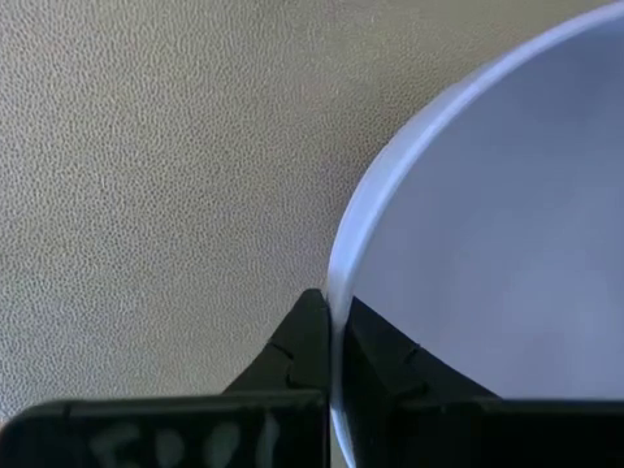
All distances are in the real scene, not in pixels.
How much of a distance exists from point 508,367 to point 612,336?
0.041 m

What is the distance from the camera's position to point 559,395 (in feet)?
0.493

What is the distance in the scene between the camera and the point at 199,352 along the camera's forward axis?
0.562 ft

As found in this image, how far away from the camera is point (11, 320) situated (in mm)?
154

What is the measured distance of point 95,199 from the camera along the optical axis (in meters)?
0.151

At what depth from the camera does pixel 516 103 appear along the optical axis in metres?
0.123

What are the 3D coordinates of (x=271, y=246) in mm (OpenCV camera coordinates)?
(-16, 5, 167)

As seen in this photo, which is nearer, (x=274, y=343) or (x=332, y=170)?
(x=274, y=343)

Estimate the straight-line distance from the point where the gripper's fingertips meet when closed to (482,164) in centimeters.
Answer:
6.4

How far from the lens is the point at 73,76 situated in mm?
141

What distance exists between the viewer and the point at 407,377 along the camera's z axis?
65 mm

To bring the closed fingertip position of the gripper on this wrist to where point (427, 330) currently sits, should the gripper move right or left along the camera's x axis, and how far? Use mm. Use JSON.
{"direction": "right", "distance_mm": 30}

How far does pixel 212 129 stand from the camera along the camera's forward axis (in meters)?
0.153

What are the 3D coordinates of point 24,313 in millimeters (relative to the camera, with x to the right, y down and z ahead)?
(-110, 30, 155)

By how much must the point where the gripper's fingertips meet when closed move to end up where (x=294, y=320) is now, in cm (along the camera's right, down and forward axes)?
(-1.0, -0.2, -2.3)

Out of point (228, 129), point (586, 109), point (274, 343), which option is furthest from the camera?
point (228, 129)

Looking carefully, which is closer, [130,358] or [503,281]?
[503,281]

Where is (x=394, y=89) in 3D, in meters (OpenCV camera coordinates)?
(0.031, -0.055, 0.163)

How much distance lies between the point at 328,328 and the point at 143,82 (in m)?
0.113

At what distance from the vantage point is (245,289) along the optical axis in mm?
169

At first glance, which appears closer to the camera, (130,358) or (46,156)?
(46,156)

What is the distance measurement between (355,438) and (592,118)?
0.386 ft

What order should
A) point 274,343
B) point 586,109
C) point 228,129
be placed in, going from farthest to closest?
point 228,129, point 586,109, point 274,343

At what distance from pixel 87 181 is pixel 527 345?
0.548 feet

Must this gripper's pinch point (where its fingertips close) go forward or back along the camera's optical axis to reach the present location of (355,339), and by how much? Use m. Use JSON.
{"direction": "back", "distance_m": 0.030}

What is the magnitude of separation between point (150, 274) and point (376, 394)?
119 mm

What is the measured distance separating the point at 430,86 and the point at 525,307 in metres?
0.089
